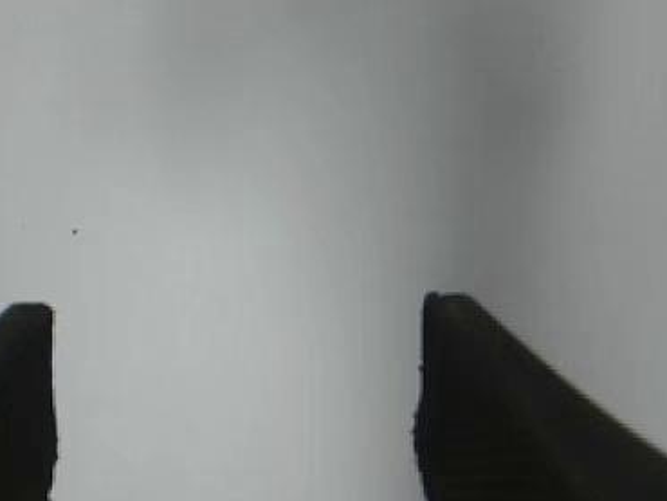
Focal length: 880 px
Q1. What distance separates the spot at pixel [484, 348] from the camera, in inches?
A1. 4.1in

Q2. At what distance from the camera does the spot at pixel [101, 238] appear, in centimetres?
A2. 27.2cm

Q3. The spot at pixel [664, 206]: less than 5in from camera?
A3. no

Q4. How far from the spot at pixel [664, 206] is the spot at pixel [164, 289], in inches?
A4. 6.1in

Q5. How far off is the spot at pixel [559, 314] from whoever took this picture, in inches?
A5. 11.4in

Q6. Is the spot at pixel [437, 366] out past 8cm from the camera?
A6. yes

